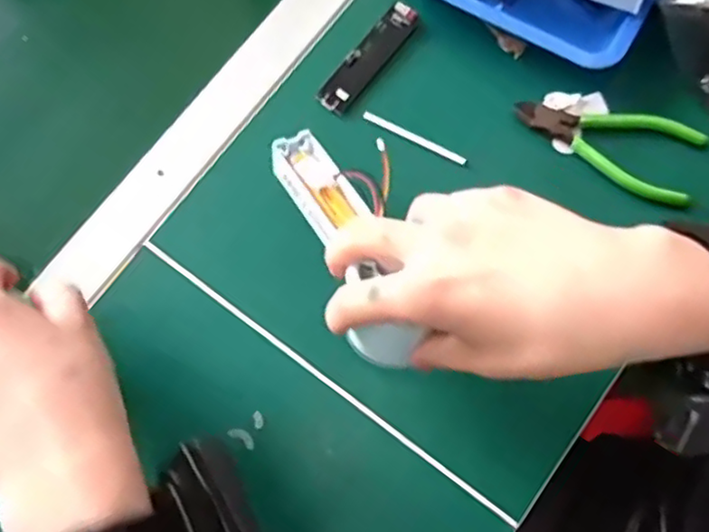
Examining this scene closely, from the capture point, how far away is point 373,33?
461mm

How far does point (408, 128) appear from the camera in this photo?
44.4 centimetres

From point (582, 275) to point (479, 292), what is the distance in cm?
4.2

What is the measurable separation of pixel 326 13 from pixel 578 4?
0.18 meters

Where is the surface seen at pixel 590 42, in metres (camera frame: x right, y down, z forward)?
(0.170, -0.161, 0.458)

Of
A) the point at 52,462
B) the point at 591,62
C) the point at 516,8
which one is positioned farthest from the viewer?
the point at 516,8

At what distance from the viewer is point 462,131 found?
0.44 meters

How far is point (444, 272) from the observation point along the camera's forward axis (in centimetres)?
26.8

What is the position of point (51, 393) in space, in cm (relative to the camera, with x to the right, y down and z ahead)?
(-13.2, 5.6, 29.2)

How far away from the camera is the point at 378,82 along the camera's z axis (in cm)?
45.6

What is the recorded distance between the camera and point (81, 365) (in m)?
0.31

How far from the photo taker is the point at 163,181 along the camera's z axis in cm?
45.2

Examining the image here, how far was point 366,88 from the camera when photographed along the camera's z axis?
17.91 inches

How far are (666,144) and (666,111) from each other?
30 millimetres

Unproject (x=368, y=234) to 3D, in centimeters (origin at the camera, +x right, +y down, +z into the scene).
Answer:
(0.7, -1.5, 29.9)

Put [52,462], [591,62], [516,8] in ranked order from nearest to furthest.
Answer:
1. [52,462]
2. [591,62]
3. [516,8]

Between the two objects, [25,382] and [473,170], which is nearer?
[25,382]

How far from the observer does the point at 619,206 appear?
427 mm

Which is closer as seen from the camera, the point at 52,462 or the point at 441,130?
the point at 52,462

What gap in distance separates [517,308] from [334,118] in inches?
9.50

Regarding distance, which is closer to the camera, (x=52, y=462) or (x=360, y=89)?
(x=52, y=462)

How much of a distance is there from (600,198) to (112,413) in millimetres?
324

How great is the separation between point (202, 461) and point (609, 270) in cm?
20.2
